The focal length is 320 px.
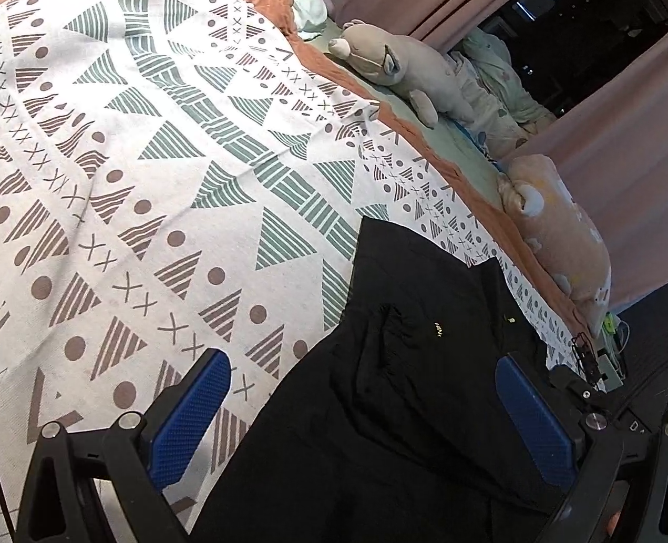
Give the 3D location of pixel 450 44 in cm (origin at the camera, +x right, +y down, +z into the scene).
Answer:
(44.9, -90.8, 100.1)

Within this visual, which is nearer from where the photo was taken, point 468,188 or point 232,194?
point 232,194

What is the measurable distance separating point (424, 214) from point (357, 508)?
0.44m

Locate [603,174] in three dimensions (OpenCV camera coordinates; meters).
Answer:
(1.173, -0.419, 1.006)

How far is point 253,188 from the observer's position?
315mm

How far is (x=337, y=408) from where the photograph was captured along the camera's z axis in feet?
0.77

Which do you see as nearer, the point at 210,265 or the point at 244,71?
the point at 210,265

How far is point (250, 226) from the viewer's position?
0.29 metres

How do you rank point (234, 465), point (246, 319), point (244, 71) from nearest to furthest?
point (234, 465)
point (246, 319)
point (244, 71)

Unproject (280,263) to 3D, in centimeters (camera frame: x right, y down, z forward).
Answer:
(-4.8, -0.7, 28.8)

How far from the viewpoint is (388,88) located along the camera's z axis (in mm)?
860

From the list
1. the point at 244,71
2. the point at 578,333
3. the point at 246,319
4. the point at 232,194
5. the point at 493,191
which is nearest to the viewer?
the point at 246,319

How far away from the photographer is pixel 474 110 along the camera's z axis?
115.2 cm

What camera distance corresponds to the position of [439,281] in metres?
0.41

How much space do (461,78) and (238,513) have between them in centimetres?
147.5

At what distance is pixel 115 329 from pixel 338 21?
1405 mm

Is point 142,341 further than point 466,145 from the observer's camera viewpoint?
No

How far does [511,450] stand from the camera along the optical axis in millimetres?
293

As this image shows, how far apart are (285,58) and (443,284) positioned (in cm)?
50.8

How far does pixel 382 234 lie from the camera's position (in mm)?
396

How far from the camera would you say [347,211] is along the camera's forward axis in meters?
0.39

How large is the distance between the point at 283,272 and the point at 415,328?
14.6 cm

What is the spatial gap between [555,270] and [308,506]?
3.152ft
